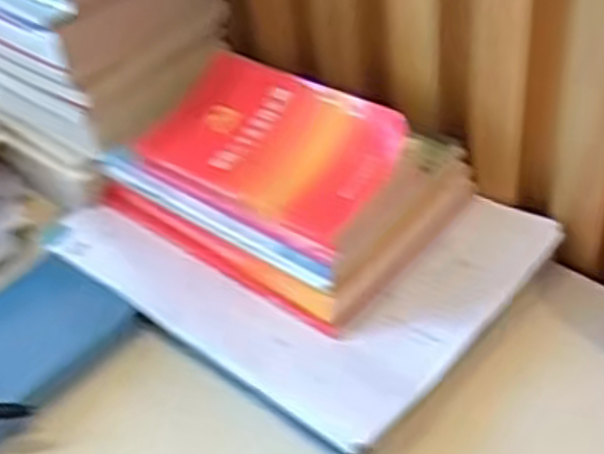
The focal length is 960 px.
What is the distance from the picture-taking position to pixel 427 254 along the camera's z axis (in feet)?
2.158

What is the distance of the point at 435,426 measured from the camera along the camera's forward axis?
0.582 metres

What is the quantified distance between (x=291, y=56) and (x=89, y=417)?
312 mm

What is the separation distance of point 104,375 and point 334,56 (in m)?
0.282

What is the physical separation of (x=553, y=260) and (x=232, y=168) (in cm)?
22.9

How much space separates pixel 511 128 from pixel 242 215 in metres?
0.185

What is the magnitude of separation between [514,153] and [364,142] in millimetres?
105

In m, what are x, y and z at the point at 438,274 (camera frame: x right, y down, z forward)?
(0.090, 0.031, 0.637)

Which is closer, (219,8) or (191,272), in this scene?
(191,272)

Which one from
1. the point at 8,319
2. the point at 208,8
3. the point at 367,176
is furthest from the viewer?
the point at 208,8

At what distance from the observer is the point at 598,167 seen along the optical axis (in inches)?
23.66

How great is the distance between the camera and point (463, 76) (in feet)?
2.096

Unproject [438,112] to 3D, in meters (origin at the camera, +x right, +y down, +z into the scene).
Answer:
(0.094, -0.078, 0.666)

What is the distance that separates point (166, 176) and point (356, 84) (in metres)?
0.159

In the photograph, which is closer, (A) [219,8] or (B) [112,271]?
(B) [112,271]

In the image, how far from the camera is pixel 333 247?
0.592 m

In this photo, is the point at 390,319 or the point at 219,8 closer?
the point at 390,319

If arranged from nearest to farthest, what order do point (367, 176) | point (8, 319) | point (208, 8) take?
point (367, 176) → point (8, 319) → point (208, 8)

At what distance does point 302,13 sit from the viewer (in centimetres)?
70.9

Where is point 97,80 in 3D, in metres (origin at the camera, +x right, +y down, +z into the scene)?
(-0.146, -0.104, 0.685)

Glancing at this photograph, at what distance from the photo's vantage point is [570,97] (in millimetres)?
584

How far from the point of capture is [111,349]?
63.1 centimetres

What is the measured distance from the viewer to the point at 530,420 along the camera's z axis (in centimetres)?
57.7
